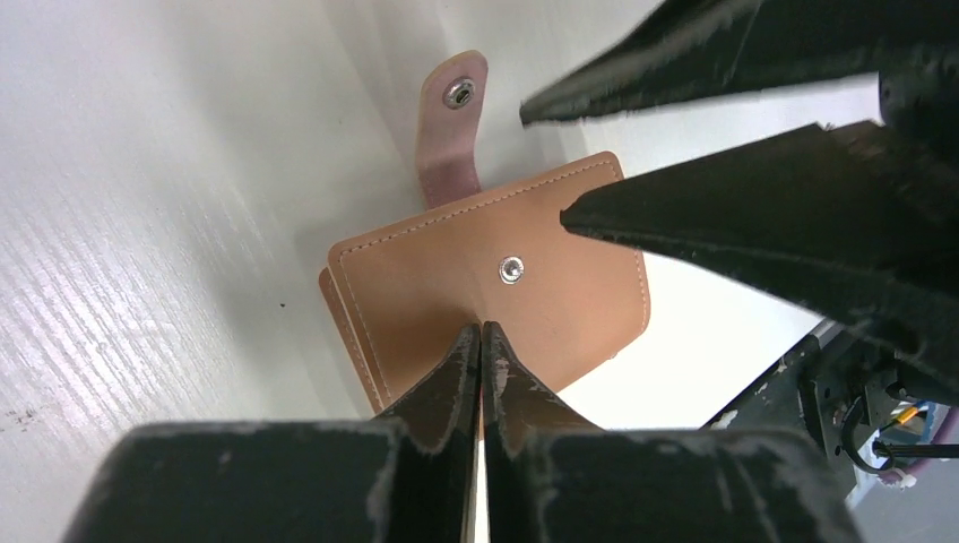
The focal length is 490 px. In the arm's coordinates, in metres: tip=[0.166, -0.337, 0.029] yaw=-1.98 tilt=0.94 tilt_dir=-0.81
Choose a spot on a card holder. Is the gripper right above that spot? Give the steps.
Card holder: at (430, 272)
Where the gripper would land: (451, 324)
Gap right in the picture ≈ -0.015 m
Gap up in the picture ≈ 0.020 m
Picture right, in the arm's axes = (cos(yaw), sin(yaw)) = (cos(-1.98), sin(-1.98)) = (-0.398, -0.917)
Picture up, in the arm's axes = (-sin(yaw), cos(yaw)) = (0.917, -0.398)
Move = gap right × picture right + gap up × picture up = -0.015 × (-0.398, -0.917) + 0.020 × (0.917, -0.398) = (0.024, 0.006) m
Target = tip + move = (0.166, -0.337) + (0.024, 0.006) = (0.190, -0.331) m
Distance to move = √(0.024² + 0.006²) = 0.025 m
Lined up (within 0.02 m)? 0.025 ≥ 0.02, so no
